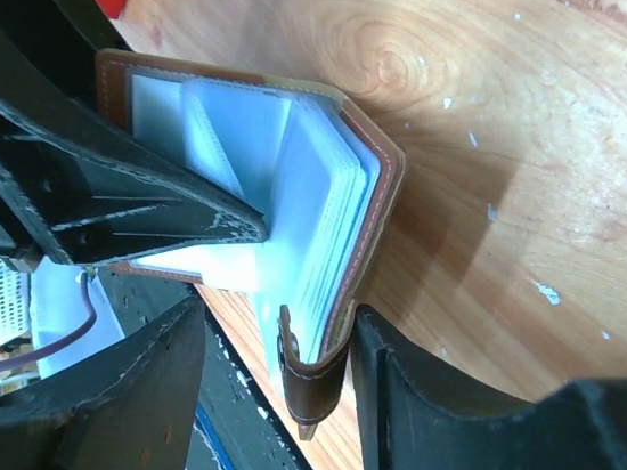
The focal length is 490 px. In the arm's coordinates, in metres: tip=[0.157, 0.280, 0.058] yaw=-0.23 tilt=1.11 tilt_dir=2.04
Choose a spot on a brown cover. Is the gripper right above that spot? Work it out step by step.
Brown cover: at (312, 380)
Where the gripper would land: (293, 305)
Error right in the picture ≈ 0.010 m
Error up in the picture ≈ -0.022 m
Picture right, in the arm's axes = (cos(yaw), sin(yaw)) = (cos(-0.23), sin(-0.23)) = (0.974, -0.228)
Picture up, in the arm's axes = (-sin(yaw), cos(yaw)) = (0.228, 0.974)
Move = error right × picture right + error up × picture up = 0.010 × (0.974, -0.228) + (-0.022) × (0.228, 0.974) = (0.005, -0.024) m
New position = tip + move = (0.157, 0.280) + (0.005, -0.024) = (0.162, 0.256) m
Length of the move = √(0.005² + (-0.024)²) = 0.025 m
Lined up (within 0.02 m)? 0.025 ≥ 0.02, so no
